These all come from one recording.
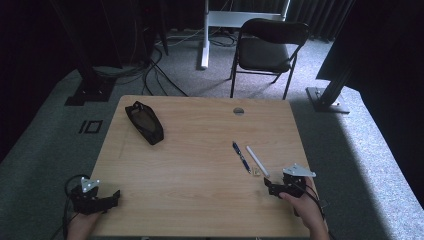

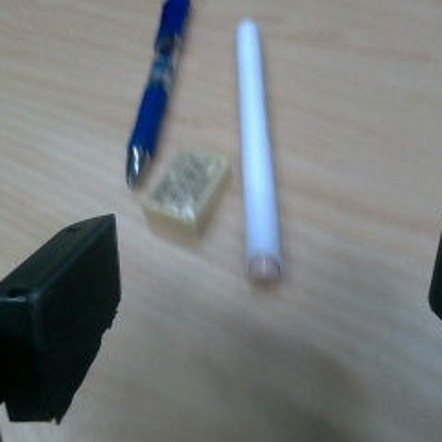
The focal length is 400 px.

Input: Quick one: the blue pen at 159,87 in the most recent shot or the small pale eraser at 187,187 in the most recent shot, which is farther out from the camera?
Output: It's the blue pen.
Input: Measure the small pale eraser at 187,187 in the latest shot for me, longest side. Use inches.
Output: That's around 1.4 inches.
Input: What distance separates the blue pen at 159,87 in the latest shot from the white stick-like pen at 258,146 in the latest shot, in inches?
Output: Around 2.3 inches, point to point.
